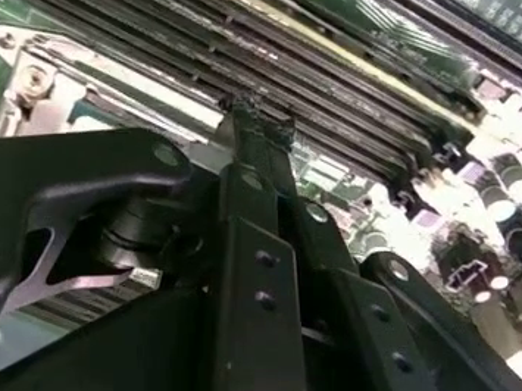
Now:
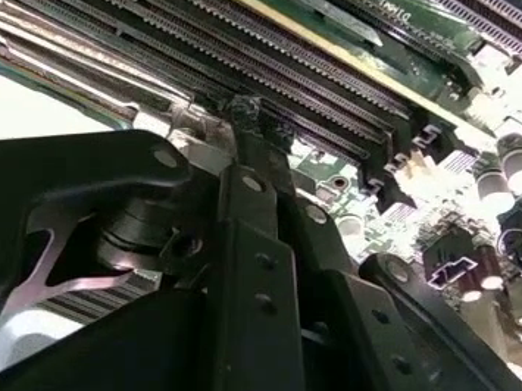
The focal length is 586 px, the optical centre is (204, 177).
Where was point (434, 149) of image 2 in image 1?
[451, 162]
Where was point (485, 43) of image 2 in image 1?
[484, 78]
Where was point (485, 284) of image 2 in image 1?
[494, 284]
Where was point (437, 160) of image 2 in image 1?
[455, 171]
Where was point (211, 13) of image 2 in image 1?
[271, 61]
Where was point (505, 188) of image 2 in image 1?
[506, 197]
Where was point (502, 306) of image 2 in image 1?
[507, 306]
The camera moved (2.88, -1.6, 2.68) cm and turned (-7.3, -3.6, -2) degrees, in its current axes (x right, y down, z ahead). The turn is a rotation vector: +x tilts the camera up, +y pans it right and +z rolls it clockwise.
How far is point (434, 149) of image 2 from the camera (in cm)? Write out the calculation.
In image 1: (451, 162)
Lens distortion: small
Corrected for the turn = (451, 162) rotated by (7.3, 3.6, 2) degrees = (500, 95)
Disparity in x = 500 - 434 = 66 px
Pixels from centre = 500 - 204 = 296 px
Depth = (focal length * move right - pixels from centre * move ahead) / disparity = (586 * 2.88 - 296 * 2.68) / 66 = (1687.68 - 793.28) / 66 = 894.4 / 66 = 13.6 cm
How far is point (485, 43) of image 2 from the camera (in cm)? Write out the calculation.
In image 1: (484, 78)
Lens distortion: small
Corrected for the turn = (484, 78) rotated by (7.3, 3.6, 2) degrees = (545, 6)
Disparity in x = 545 - 485 = 60 px
Pixels from centre = 545 - 204 = 341 px
Depth = (focal length * move right - pixels from centre * move ahead) / disparity = (586 * 2.88 - 341 * 2.68) / 60 = (1687.68 - 913.88) / 60 = 773.8 / 60 = 12.9 cm
